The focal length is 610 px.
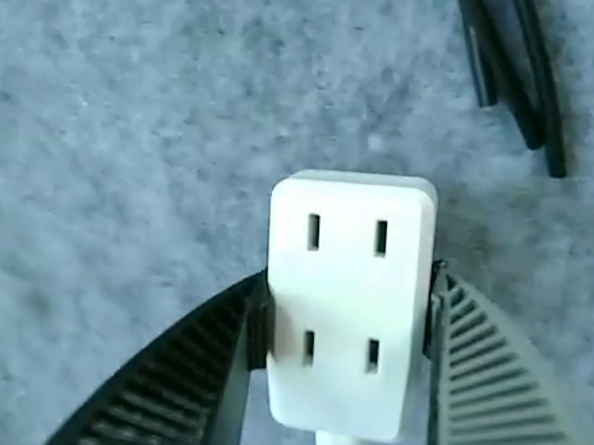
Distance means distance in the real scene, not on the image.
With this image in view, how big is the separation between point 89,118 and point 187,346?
69 millimetres

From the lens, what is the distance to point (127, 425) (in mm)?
89

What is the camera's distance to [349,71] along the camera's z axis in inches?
4.97

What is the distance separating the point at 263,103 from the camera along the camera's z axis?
134 millimetres

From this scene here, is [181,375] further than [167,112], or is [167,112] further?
[167,112]

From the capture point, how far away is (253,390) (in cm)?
16.8

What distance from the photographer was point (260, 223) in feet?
0.48

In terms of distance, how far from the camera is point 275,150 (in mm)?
137

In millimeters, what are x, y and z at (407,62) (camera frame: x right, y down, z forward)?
(22, -32, 123)

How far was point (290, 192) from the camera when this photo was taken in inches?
4.69

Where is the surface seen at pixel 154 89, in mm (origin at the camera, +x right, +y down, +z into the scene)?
(-32, -30, 139)

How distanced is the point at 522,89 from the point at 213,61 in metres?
0.07

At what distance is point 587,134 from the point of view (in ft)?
0.39

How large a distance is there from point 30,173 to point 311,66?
79mm

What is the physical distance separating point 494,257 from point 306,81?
0.06 meters

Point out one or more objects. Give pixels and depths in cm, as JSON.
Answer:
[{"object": "white four-slot plastic socket block", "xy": [352, 237], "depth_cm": 11.7}]

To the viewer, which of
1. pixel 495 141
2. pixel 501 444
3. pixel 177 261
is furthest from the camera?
pixel 177 261

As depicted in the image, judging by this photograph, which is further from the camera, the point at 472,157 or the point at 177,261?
the point at 177,261
